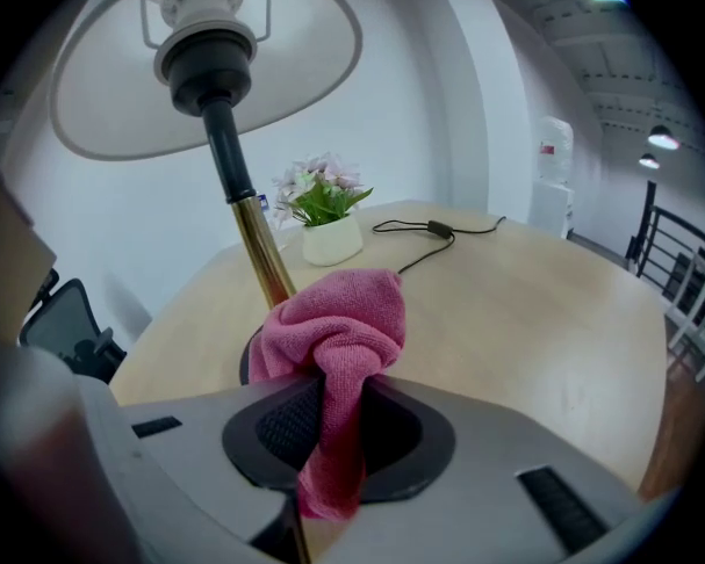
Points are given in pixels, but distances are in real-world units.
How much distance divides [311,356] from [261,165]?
2.752 ft

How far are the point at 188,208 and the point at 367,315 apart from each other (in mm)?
961

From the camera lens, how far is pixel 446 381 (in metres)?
0.123

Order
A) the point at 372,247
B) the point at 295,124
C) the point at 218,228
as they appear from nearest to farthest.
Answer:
the point at 372,247 < the point at 295,124 < the point at 218,228

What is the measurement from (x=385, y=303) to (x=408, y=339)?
0.091m

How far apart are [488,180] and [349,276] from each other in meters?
1.045

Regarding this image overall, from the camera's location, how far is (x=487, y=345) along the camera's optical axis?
14.0cm

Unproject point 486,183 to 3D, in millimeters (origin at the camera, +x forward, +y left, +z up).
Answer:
(710, -689, 504)

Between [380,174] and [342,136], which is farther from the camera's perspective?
[380,174]

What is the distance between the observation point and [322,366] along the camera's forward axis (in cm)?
8.7

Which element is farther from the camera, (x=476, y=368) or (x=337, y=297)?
(x=476, y=368)

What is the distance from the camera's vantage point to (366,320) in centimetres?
9.6

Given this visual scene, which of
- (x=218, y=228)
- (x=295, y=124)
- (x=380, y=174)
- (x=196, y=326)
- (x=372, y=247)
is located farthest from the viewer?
(x=380, y=174)

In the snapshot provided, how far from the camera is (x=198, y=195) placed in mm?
570

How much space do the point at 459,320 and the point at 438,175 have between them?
1025 millimetres

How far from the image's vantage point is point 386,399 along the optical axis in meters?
0.069

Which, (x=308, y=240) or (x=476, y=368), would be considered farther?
(x=308, y=240)

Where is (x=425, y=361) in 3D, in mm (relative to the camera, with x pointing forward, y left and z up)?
(142, -66, -71)

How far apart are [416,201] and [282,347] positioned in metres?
0.897

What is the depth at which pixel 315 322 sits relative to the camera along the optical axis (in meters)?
0.094

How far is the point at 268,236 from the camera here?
97 mm

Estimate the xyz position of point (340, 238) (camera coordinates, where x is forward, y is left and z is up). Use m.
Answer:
(0.323, 0.022, 0.082)

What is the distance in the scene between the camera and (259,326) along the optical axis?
8.46 inches
